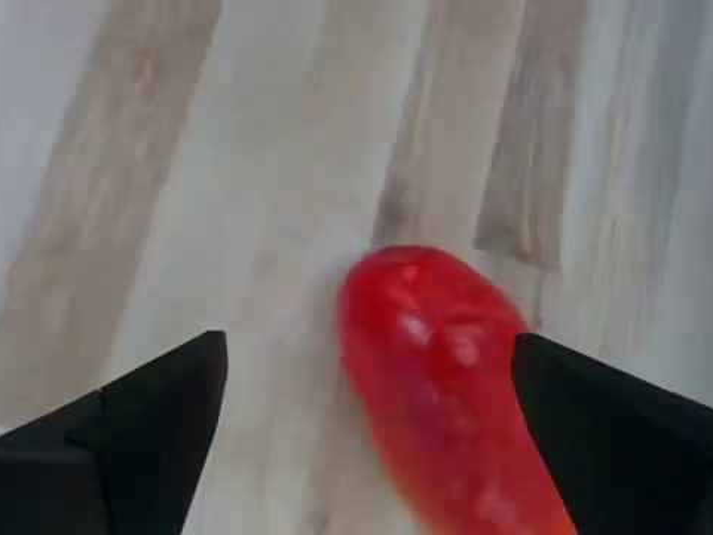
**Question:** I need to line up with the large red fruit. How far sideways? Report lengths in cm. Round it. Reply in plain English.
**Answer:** From here, 2 centimeters to the right.

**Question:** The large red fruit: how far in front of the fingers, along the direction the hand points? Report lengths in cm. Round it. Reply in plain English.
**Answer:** 4 centimeters from the fingertips.

